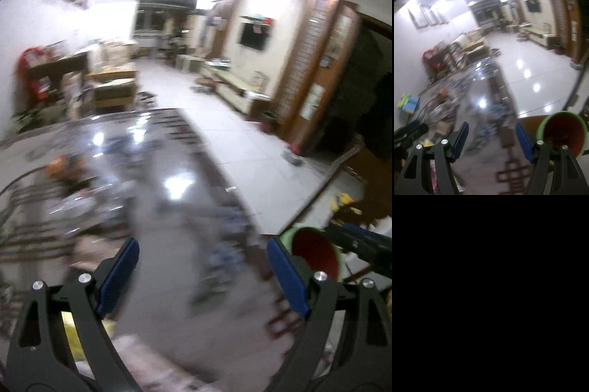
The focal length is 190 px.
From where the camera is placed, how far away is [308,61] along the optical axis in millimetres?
1517

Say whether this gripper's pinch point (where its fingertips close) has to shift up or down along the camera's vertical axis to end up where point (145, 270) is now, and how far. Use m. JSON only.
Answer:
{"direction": "down", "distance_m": 0.090}

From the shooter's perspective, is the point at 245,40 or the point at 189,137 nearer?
the point at 189,137

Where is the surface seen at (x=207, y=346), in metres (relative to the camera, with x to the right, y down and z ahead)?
(0.014, 0.223, 0.208)

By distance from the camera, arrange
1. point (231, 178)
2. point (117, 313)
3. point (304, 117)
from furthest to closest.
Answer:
point (304, 117)
point (231, 178)
point (117, 313)

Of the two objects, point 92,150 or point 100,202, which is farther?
point 92,150

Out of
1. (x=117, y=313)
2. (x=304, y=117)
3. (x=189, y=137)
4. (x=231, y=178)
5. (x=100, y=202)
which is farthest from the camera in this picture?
(x=304, y=117)

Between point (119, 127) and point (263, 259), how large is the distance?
526mm

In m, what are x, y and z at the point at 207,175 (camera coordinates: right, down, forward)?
(0.028, -0.047, 0.437)

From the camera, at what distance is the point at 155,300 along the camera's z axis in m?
0.245

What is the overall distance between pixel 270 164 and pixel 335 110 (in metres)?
1.280

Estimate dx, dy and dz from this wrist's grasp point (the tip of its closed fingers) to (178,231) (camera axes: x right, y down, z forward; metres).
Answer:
(-0.038, 0.033, 0.199)

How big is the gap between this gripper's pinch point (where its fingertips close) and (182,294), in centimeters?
17.9

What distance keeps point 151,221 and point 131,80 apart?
206.0 centimetres

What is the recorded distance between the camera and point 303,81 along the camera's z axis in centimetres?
166.6

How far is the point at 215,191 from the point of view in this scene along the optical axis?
16.13 inches

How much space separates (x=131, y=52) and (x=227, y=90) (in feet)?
6.344

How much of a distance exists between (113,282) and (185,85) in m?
3.742

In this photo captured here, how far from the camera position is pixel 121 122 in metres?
0.531

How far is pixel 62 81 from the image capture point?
63.3 centimetres

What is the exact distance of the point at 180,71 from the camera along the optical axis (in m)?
3.938

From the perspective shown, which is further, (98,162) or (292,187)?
(292,187)

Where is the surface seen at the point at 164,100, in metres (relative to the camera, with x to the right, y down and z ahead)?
(-0.481, -1.415, 2.471)

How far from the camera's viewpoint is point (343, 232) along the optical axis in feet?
0.402

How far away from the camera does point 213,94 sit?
3020 mm

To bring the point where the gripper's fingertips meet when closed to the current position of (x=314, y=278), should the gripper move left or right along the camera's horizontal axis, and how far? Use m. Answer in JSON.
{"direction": "right", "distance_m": 0.048}

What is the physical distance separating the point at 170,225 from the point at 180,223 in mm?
20
